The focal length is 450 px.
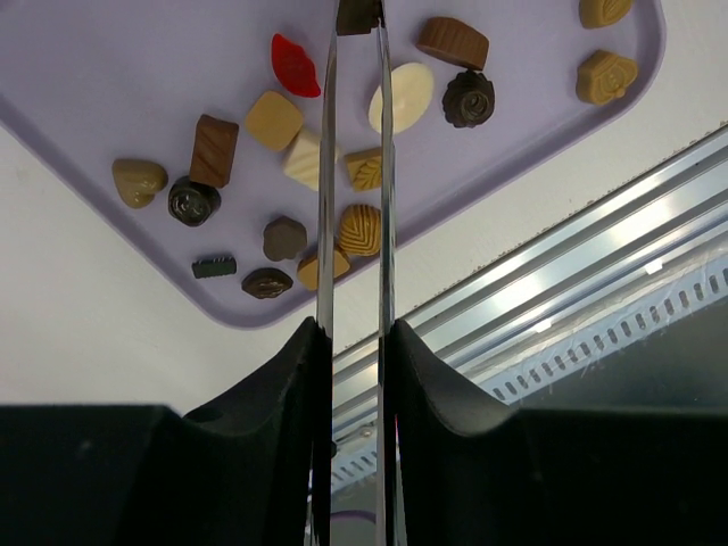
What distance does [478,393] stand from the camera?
0.086 meters

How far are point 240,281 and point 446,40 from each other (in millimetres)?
188

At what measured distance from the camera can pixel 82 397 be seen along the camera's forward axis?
343 millimetres

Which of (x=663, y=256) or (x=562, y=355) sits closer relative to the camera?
(x=663, y=256)

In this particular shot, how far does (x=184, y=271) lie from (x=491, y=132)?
20.8cm

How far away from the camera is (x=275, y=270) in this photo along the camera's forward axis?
0.955ft

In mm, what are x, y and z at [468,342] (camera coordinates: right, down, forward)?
(78, 51, 339)

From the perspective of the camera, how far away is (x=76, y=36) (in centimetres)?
21.8

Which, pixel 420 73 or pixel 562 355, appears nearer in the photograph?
pixel 420 73

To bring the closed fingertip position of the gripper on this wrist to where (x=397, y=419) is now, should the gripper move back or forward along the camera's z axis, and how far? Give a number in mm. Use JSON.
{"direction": "back", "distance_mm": 34}

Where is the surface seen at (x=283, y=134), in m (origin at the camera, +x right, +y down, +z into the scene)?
(-0.043, -0.075, 0.238)

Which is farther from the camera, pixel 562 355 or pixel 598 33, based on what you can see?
pixel 562 355

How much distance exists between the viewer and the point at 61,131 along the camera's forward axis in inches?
9.44

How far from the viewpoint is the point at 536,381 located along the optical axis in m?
0.362

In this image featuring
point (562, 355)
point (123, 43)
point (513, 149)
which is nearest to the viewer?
point (123, 43)

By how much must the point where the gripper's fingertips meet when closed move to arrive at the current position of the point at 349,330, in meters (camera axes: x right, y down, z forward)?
(-0.008, 0.022, 0.176)

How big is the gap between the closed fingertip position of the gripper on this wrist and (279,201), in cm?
14.3

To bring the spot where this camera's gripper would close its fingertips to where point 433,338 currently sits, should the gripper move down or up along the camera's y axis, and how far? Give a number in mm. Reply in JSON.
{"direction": "down", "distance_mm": 29}

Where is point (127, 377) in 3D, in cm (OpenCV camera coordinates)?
(-17.9, 7.7, 33.5)

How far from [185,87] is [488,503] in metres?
0.247

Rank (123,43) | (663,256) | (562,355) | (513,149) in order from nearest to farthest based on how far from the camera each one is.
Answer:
(123,43)
(513,149)
(663,256)
(562,355)

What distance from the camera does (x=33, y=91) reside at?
0.229 m

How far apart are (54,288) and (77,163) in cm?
9.4

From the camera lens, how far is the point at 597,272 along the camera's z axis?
31.3 cm

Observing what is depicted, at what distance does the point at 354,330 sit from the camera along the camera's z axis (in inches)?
12.83

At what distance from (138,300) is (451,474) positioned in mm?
296

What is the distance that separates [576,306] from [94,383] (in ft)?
1.199
